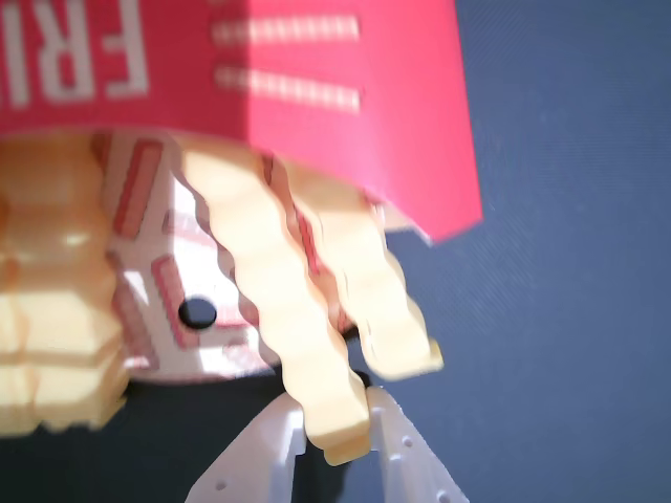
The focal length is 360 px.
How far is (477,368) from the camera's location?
0.354ft

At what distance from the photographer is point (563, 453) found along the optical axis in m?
0.113

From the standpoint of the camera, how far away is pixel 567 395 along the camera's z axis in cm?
11.1

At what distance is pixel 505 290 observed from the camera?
4.14 inches

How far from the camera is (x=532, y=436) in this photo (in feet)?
0.368

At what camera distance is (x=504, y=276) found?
10.4cm

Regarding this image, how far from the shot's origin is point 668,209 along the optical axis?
4.09 inches
